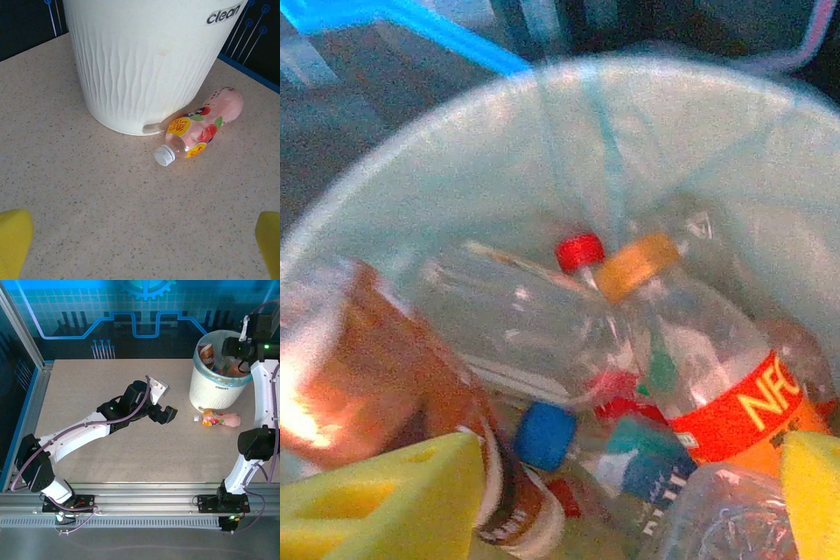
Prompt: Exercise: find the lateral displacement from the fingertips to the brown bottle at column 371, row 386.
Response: left 8.0 cm

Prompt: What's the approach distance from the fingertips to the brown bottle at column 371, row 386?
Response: 4.4 cm

